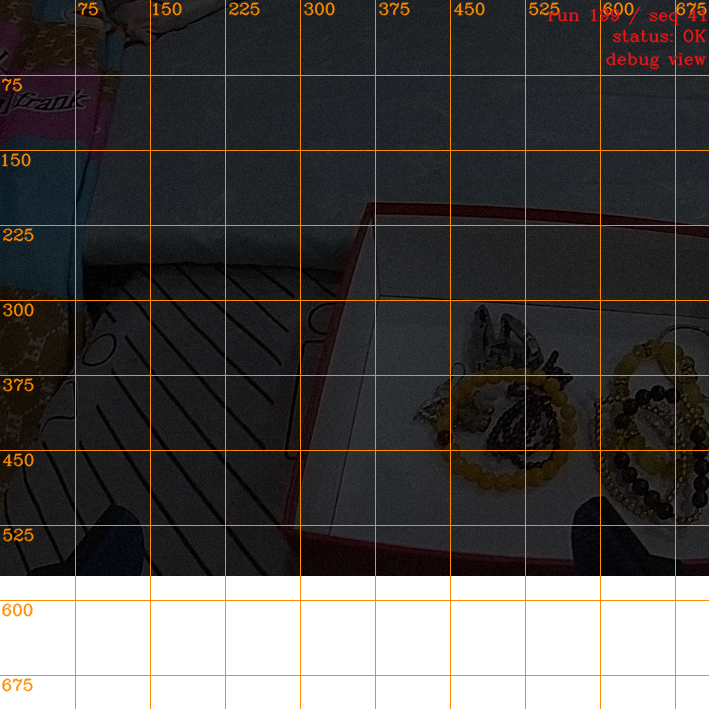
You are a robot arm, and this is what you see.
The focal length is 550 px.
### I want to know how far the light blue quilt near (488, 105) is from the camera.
436 mm

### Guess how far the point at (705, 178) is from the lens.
343 mm

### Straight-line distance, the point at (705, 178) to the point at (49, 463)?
463 mm

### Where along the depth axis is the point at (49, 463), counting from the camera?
248 mm

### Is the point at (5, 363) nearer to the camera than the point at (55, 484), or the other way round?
The point at (55, 484)

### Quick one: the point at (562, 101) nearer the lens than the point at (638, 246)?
No

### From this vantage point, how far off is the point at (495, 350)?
274 mm

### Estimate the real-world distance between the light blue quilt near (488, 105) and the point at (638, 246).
213 mm

